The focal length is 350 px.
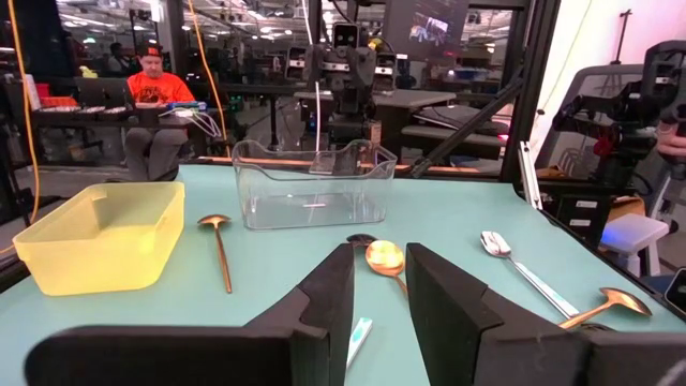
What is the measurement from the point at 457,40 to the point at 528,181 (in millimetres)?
815

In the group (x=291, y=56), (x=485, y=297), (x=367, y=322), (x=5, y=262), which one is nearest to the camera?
(x=485, y=297)

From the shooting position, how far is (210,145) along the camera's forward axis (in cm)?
222.4

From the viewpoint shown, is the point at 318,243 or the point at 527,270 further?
the point at 318,243

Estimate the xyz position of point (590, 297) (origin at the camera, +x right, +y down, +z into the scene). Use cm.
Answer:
(28.5, 11.7, 40.1)

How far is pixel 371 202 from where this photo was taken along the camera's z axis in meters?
0.562

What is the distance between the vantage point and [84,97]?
2.020 m

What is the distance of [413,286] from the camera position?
9.5 cm

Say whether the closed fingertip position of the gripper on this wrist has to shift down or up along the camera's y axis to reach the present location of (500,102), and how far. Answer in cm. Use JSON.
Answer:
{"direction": "up", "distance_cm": 21.3}

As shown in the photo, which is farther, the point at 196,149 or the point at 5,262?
the point at 196,149

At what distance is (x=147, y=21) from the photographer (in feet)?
10.041

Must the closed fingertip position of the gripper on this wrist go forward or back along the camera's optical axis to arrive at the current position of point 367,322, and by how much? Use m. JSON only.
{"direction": "forward", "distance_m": 0.226}

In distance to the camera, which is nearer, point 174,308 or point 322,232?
point 174,308

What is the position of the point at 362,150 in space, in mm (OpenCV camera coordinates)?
(34, -93, 700)

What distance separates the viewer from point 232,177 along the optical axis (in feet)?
2.438

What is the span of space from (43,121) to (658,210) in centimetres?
275.8

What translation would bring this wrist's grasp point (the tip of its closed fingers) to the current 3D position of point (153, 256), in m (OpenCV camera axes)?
(-0.220, 0.046, 0.268)

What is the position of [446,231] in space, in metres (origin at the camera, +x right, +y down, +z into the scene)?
(0.160, 0.054, 0.552)

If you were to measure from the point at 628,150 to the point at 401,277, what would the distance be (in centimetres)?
64.2

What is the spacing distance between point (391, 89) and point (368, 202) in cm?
18.8

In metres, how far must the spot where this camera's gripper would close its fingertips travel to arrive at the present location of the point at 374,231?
0.434

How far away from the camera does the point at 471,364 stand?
0.062m

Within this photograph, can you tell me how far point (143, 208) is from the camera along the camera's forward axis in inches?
20.11

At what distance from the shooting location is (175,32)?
292.7 centimetres

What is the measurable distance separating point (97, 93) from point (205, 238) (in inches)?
82.19

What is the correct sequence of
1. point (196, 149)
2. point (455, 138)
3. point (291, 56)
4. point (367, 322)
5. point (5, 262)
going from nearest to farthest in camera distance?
point (367, 322), point (5, 262), point (291, 56), point (455, 138), point (196, 149)

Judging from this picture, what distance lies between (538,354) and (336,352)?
35 mm
